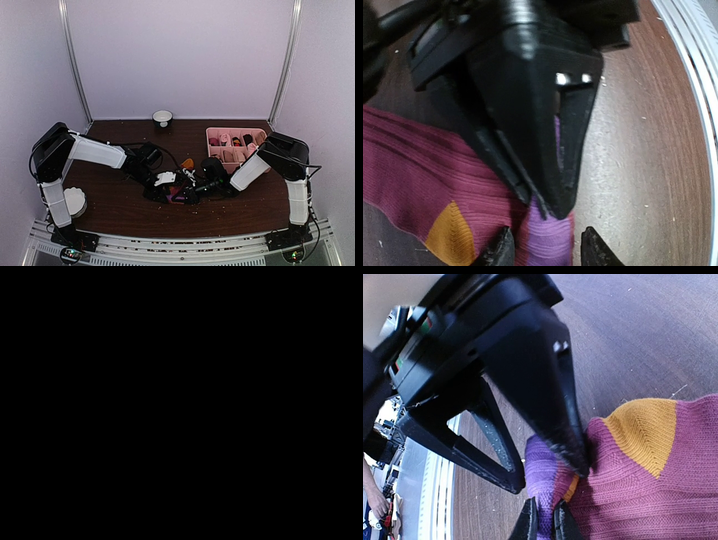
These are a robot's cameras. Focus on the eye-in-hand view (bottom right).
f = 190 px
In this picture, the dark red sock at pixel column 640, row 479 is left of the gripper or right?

right

